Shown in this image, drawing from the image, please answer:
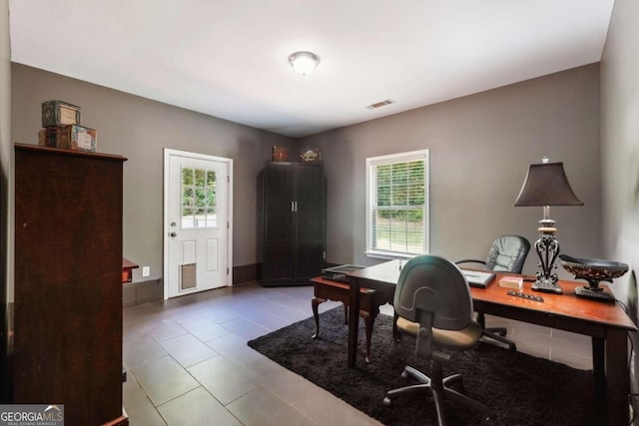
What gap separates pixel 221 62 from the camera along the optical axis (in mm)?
2832

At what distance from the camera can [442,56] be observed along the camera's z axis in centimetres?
271

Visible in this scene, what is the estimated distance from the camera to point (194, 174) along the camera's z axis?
419 cm

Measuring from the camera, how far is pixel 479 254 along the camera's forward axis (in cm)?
353

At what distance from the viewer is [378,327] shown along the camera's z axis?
9.66ft

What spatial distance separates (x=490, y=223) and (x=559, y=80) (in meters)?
1.67

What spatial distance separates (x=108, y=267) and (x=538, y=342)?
3.46 metres

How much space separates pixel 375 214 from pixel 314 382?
2990 mm

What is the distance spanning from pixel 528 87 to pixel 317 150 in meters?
3.05

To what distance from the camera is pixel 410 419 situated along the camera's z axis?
1630 mm

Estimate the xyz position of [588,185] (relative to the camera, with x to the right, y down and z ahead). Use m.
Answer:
(2.73, -0.28, 2.86)

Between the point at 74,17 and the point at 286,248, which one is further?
the point at 286,248

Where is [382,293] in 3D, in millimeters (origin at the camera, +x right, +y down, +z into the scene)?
(522, 666, 2324)

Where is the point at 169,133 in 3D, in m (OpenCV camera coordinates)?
(-2.09, -1.11, 3.93)

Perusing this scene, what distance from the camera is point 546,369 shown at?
7.03 ft

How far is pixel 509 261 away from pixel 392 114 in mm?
2624

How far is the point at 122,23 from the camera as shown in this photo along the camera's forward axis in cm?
223

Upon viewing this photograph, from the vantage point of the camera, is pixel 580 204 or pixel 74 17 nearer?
pixel 580 204

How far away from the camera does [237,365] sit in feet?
7.30

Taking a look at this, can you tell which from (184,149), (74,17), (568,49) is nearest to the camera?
(74,17)

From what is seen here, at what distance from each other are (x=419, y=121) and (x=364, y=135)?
932 millimetres

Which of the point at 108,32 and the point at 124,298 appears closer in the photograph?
the point at 108,32

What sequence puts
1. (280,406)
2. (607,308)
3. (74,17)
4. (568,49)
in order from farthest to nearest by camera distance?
(568,49) → (74,17) → (280,406) → (607,308)
